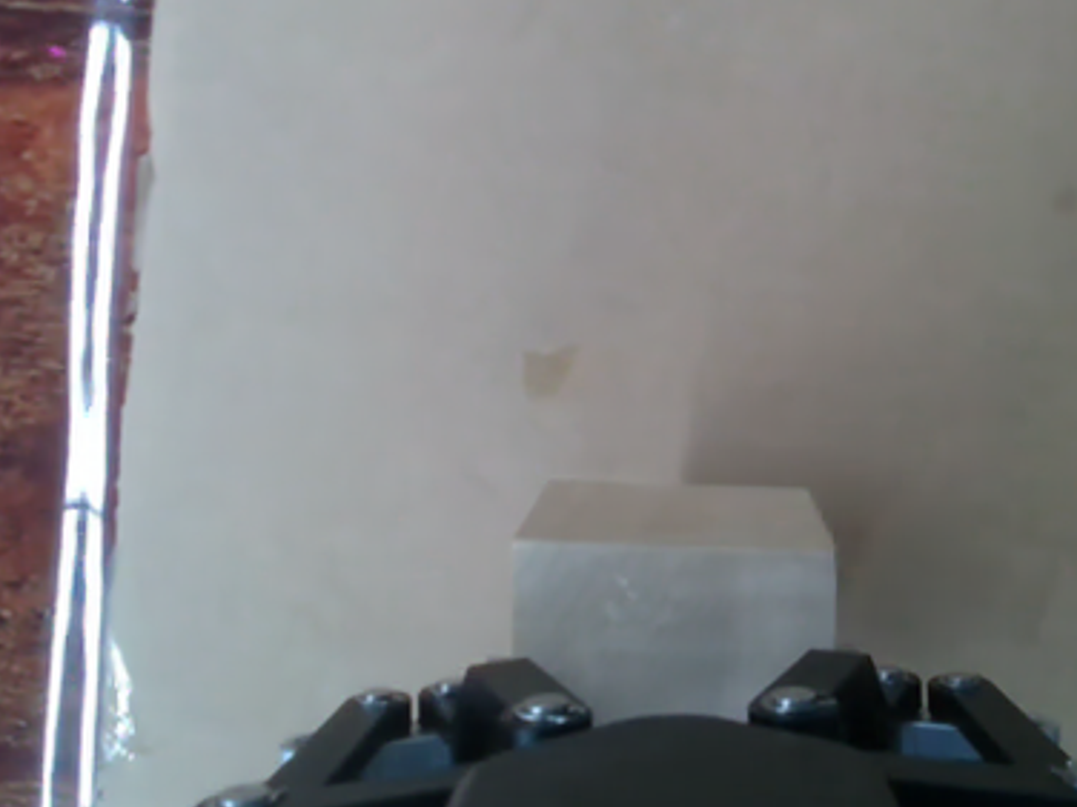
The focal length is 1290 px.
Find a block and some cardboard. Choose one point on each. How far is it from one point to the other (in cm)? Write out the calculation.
Block: pixel (671, 599), depth ≈ 18.2 cm
Cardboard: pixel (918, 153), depth ≈ 31.1 cm
Difference across the image ≈ 9.7 cm
Depth difference = 31.1 − 18.2 = 12.9 cm
Distance = √(difference across the image² + depth difference²) = √(9.7² + 12.9²) = 16.1 cm
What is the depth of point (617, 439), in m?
0.32
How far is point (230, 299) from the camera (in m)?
0.32
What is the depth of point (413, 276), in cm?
31.8
